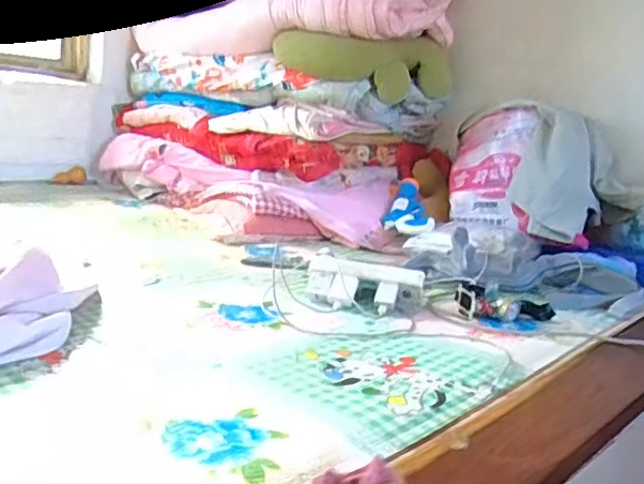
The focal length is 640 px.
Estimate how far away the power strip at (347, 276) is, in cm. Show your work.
Edges: (308, 266), (421, 293)
Real size ≈ 22.3 cm
Apparent size = √((421 − 308)² + (293 − 266)²) = 116 px
Depth = focal length × real size / apparent size = 640 × 22.3 / 116 = 123.0 cm
